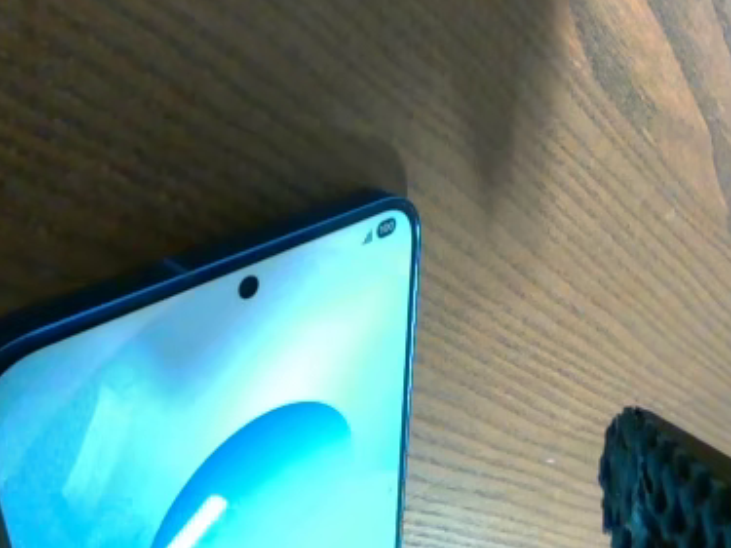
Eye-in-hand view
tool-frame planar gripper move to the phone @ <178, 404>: 0.020 m left, 0.008 m up
